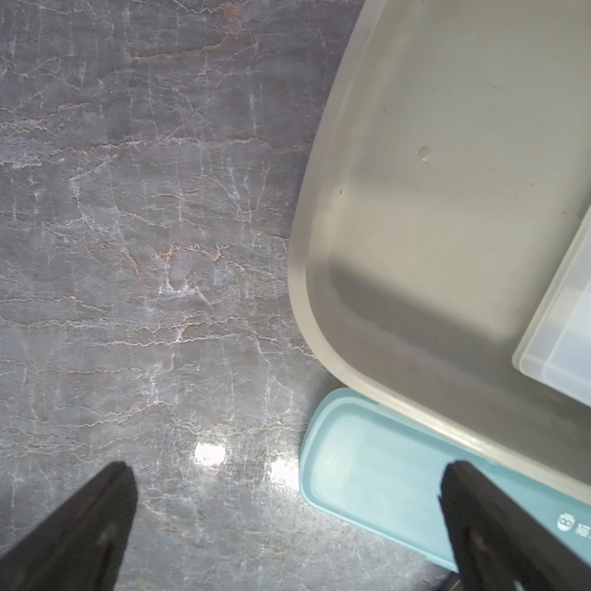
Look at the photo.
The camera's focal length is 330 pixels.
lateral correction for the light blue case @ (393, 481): Right
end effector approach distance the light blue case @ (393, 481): 0.08 m
